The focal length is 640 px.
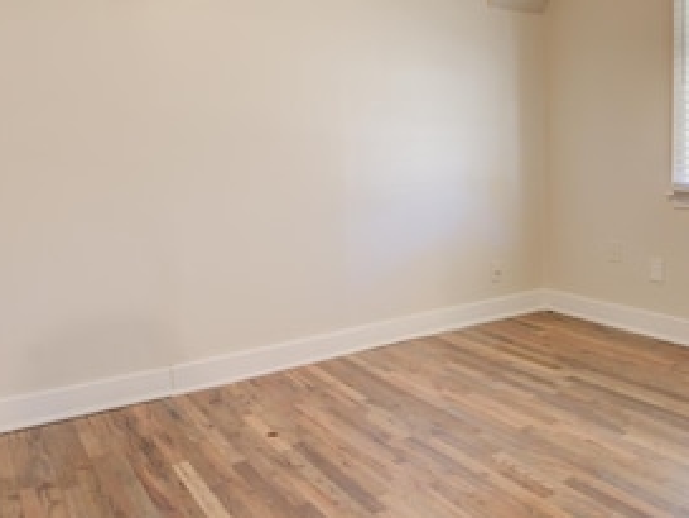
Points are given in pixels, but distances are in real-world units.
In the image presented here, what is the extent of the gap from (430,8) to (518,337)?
198 centimetres

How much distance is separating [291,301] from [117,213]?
3.22ft

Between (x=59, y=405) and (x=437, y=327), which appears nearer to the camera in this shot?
(x=59, y=405)

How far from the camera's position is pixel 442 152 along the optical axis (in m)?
3.76

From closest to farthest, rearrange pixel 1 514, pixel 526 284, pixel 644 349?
pixel 1 514 < pixel 644 349 < pixel 526 284

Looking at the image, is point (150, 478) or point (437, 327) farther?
point (437, 327)

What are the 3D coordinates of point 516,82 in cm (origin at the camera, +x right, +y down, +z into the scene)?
(112, -116, 396)

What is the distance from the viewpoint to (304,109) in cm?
324

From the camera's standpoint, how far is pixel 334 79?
3.31m

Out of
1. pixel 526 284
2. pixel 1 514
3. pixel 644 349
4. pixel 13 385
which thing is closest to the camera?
pixel 1 514

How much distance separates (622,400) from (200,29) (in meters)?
2.52

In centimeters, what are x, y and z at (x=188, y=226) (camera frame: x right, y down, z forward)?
(-73, -17, 302)

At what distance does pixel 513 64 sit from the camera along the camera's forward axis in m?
3.94

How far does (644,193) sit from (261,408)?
2431 millimetres

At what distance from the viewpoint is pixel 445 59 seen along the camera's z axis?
12.1 ft

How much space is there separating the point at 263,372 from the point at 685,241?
7.74 feet

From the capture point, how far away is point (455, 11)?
367 centimetres

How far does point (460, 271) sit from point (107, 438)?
7.18 ft

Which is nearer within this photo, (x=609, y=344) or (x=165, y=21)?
(x=165, y=21)

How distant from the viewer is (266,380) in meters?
3.21

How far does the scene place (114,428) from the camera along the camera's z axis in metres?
2.74

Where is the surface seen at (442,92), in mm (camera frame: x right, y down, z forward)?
(601, -1014, 3708)

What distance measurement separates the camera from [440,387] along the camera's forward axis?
3.01 m
